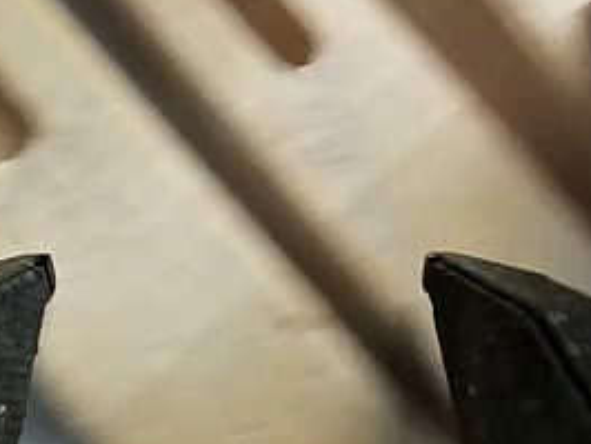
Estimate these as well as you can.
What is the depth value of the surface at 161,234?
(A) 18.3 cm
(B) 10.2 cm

(B)

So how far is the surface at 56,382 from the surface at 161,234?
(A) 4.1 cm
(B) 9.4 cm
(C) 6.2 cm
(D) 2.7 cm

(D)

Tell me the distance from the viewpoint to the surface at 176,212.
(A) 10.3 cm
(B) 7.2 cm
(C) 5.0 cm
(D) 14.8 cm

(A)

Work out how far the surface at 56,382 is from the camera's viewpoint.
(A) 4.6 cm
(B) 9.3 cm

(B)

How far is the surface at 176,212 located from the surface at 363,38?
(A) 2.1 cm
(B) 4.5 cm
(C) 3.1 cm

(B)

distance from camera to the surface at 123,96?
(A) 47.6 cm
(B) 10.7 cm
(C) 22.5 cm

(B)

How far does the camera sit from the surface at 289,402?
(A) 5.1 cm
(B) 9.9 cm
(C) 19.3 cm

(B)

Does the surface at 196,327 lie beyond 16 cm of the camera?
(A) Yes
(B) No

(B)

